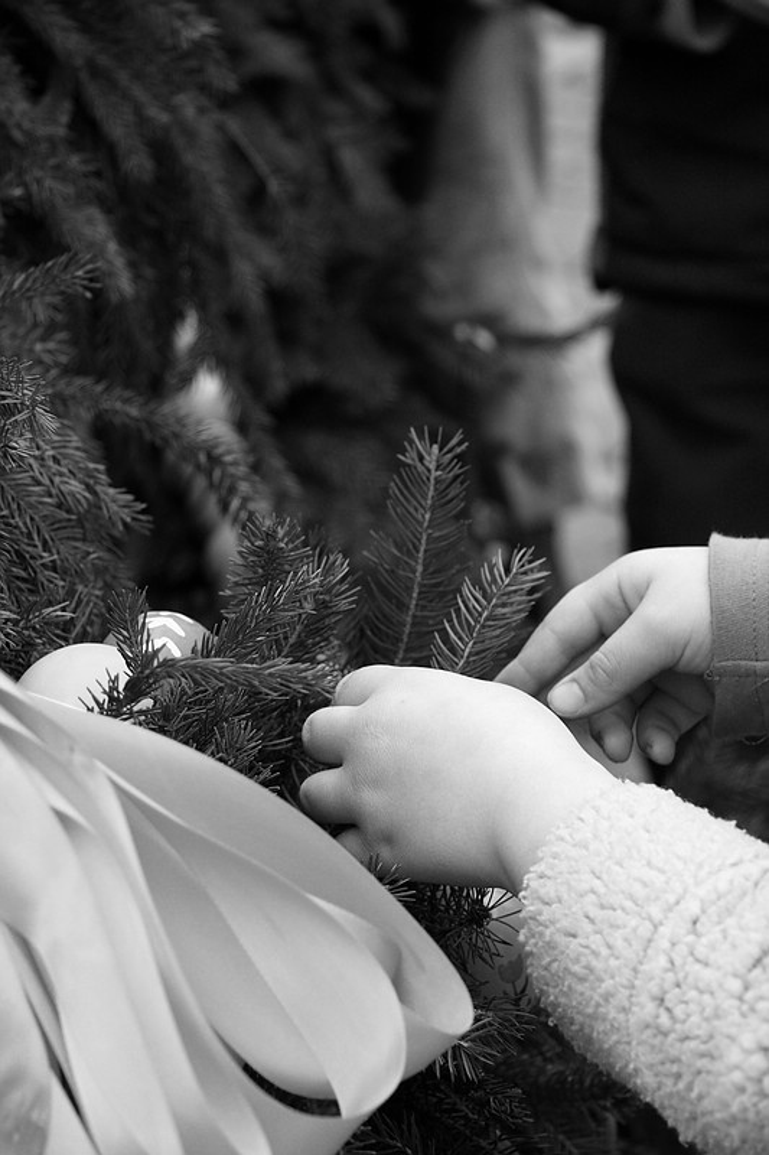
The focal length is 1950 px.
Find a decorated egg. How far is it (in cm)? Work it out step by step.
Location: (504, 953)
Endpoints: (501, 891), (508, 995)
Apparent size = √((508 - 501)² + (995 - 891)²) = 104 px
Actual size ≈ 3.1 cm
Depth = focal length · actual size / apparent size = 1950 · 3.1 / 104 = 58.1 cm
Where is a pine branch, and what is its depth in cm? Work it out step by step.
Location: (416, 553)
Endpoints: (393, 663), (439, 438)
Apparent size = √((439 - 393)² + (663 - 438)²) = 230 px
Actual size ≈ 7.4 cm
Depth = focal length · actual size / apparent size = 1950 · 7.4 / 230 = 62.7 cm
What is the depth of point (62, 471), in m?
0.59
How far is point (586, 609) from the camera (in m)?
0.62
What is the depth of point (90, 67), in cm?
71.7
